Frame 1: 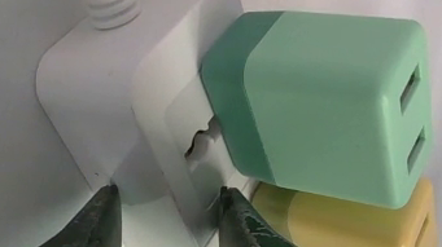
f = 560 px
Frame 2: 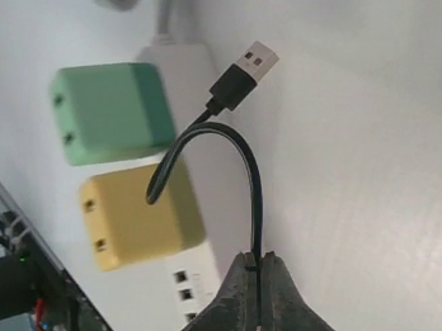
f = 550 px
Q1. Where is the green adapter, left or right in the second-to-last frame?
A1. right

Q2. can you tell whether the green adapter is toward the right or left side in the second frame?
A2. left

